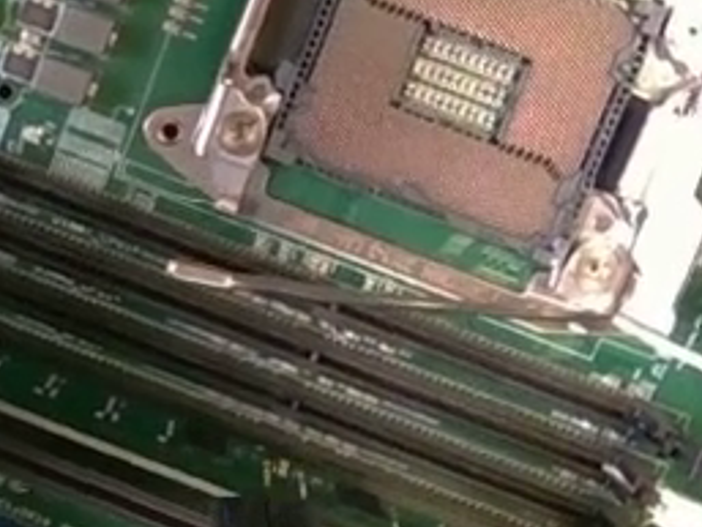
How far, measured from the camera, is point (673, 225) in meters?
0.203

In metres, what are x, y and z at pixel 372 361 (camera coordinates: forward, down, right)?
(0.212, 0.018, 0.003)

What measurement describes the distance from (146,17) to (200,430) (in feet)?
0.254

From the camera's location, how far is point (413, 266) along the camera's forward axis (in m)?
0.210

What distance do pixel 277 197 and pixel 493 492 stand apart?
0.227 ft

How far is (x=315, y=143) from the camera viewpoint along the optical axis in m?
0.203

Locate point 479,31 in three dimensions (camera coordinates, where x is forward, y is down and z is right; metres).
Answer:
(0.202, -0.043, 0.024)

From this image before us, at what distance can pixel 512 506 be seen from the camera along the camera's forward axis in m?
0.222

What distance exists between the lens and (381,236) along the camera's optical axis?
0.209 m

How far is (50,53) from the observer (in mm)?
195

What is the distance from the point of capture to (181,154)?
0.662 feet

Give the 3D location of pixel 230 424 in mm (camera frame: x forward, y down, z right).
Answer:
(209, 30, -23)

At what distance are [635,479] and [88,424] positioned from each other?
0.326ft

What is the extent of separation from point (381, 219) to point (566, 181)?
35mm

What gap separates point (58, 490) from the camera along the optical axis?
0.672 feet

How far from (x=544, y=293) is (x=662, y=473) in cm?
3.7

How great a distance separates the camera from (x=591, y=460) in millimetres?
217
